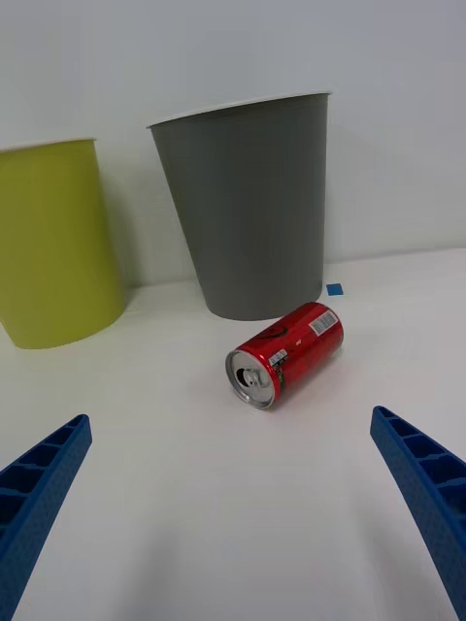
**With x increasing to the right across the image, is the x-coordinate of the blue square seen at (332,289) less than that of the can seen at (259,372)?**
No.

**Reading the objects left to right like words in a sentence, does the blue square seen at (332,289) come after or before the can seen at (259,372)?**
After.

**If a background remover erased everything farther away than the nearer of the can seen at (259,372) and the blue square seen at (332,289), would the can seen at (259,372) survive?**
Yes.

**A rope from the camera is just long enough to reach the blue square seen at (332,289). Would it reach the can seen at (259,372) too?**
Yes.

